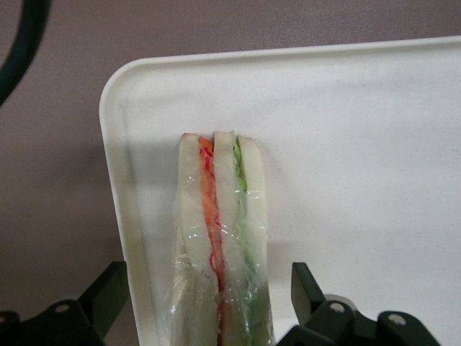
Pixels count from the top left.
Give a pixel on the tray, and its distance along the optical axis in cm. Not visible? Then just say "none".
column 374, row 144, 18.0 cm

